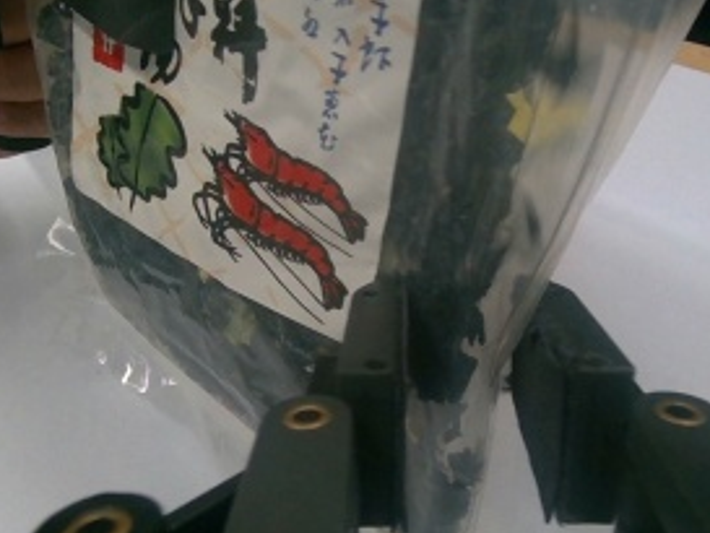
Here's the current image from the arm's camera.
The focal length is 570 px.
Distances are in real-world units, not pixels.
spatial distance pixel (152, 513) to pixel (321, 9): 8.3 cm
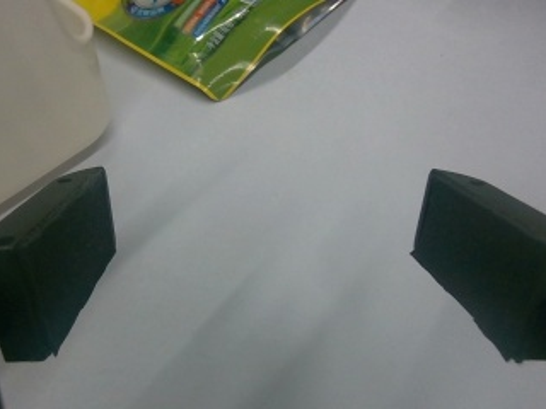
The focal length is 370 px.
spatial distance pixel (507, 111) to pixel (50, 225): 22.4 cm
